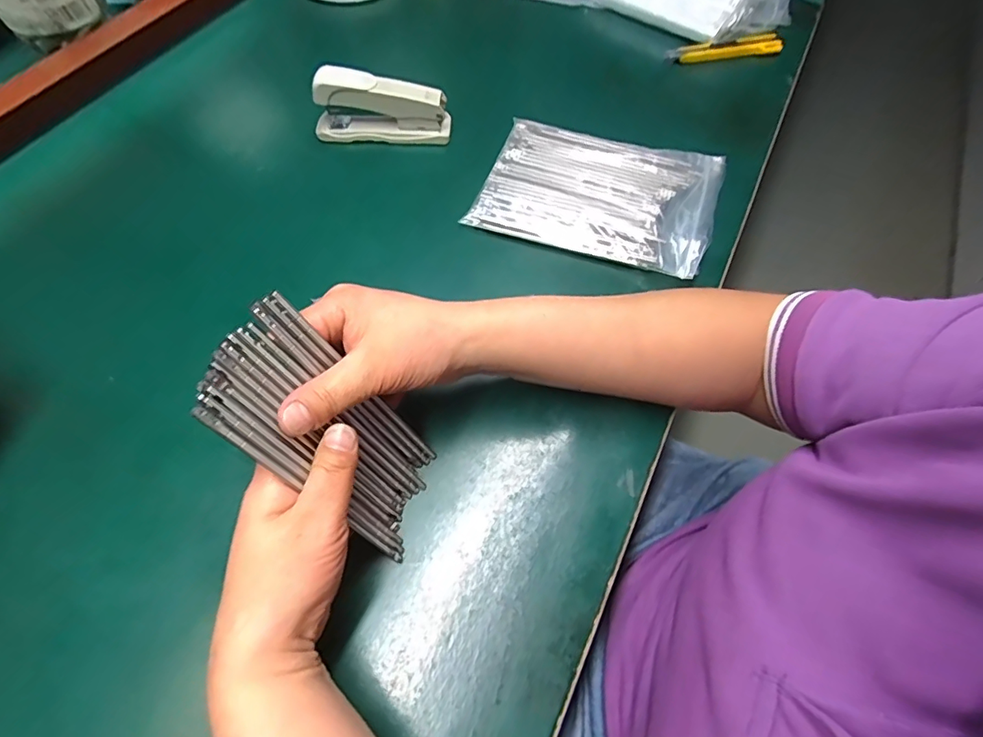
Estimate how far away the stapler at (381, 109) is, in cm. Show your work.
Edge pixels: (312, 98), (447, 102)
Physical span: about 12.3 cm
Span in pixels = sqrt((447 - 312)^2 + (102 - 98)^2) = 135 px
Focal length: about 490 px
Depth = focal length * physical span / span in pixels = 490 * 12.3 / 135 = 44.6 cm
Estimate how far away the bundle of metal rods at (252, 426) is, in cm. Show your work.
Edge pixels: (222, 340), (425, 489)
Physical span: about 13.4 cm
Span in pixels = sqrt((425 - 222)^2 + (489 - 340)^2) = 252 px
Depth = focal length * physical span / span in pixels = 490 * 13.4 / 252 = 26.1 cm
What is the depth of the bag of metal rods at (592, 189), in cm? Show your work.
Edge pixels: (488, 174), (712, 231)
Physical span: about 19.6 cm
Span in pixels = sqrt((712 - 488)^2 + (231 - 174)^2) = 231 px
Depth = focal length * physical span / span in pixels = 490 * 19.6 / 231 = 41.6 cm
